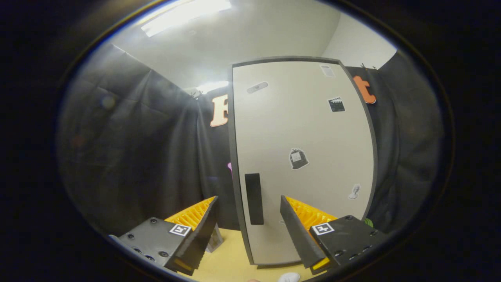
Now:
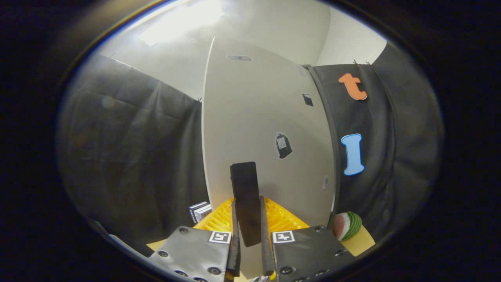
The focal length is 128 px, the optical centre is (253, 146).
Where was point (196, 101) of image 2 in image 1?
[189, 96]
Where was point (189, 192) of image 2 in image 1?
[180, 203]
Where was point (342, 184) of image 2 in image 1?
hidden
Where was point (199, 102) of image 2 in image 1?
[193, 98]
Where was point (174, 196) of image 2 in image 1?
[162, 205]
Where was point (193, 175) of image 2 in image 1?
[182, 180]
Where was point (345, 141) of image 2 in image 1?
hidden
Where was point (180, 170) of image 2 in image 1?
[168, 176]
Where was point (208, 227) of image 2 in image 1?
on the gripper
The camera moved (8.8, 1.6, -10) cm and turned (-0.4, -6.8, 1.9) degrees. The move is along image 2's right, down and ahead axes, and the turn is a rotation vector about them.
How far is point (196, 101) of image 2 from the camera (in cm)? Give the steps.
In image 1: (189, 96)
Lens distortion: too large to triangulate
Estimated depth: about 105.3 cm
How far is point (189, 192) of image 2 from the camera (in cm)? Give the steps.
In image 1: (180, 203)
Lens distortion: too large to triangulate
Estimated depth: about 81.0 cm
